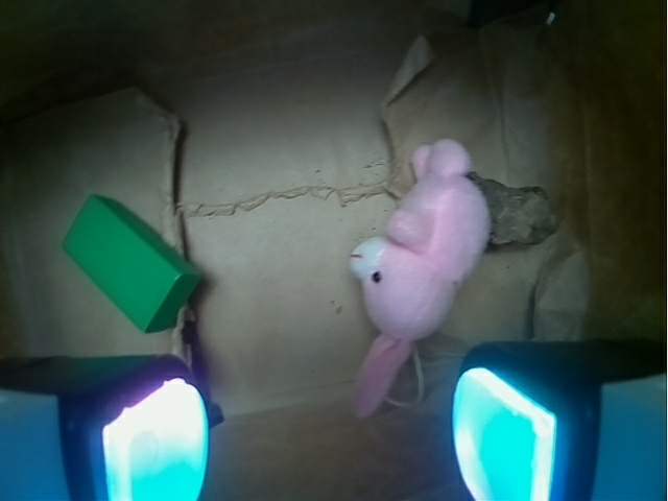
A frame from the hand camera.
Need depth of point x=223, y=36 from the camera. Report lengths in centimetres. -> 15.2
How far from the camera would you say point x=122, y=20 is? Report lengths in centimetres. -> 13.0
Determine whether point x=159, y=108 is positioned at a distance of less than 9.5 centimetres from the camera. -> Nope.
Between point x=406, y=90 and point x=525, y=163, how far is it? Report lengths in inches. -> 2.5
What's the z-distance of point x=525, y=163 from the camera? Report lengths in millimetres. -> 151
